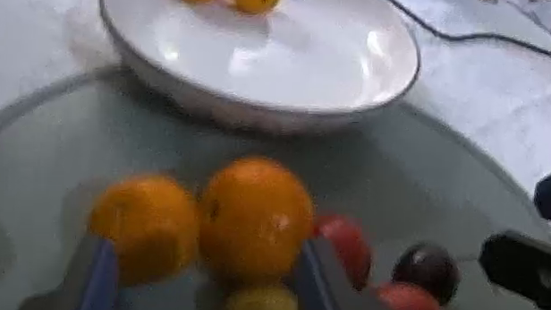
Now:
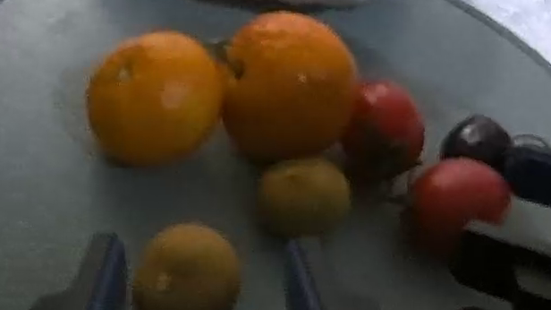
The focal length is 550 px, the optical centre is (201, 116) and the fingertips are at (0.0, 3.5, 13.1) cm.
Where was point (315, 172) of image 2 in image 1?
[271, 300]
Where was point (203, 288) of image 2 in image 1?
out of view
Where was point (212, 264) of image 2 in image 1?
out of view
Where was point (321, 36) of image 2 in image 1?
[285, 181]
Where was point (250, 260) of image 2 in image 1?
out of view
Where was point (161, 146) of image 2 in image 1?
[146, 274]
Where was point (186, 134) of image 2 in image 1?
[167, 265]
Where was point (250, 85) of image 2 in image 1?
[223, 223]
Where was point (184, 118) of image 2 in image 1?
[166, 253]
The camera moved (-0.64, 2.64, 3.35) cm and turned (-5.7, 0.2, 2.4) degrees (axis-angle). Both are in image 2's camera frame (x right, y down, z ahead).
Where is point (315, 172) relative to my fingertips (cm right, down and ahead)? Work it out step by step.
Match in image 1: (271, 300)
Lens distortion: too large to triangulate
Estimated depth ≈ 14.4 cm
Right of the camera = (x - centre x) × depth / focal length = (315 - 201) × 14.4 / 550 = 3.0 cm
Down from the camera = (y - centre y) × depth / focal length = (172 - 116) × 14.4 / 550 = 1.5 cm
From the fingertips = (right, down, depth) - fingertips = (3.0, 1.5, 14.4) - (0.0, 3.5, 13.1) = (3.0, -2.0, 1.3) cm
Between the fingers? no
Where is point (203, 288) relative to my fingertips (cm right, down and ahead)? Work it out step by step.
Match in image 1: out of view, so can't triangulate
Estimated depth ≈ 12.0 cm
Right of the camera ≈ 0.1 cm
Down from the camera ≈ 3.9 cm
From the fingertips = (right, down, depth) - fingertips = (0.1, 3.9, 12.0) - (0.0, 3.5, 13.1) = (0.1, 0.4, -1.1) cm
Between the fingers? yes
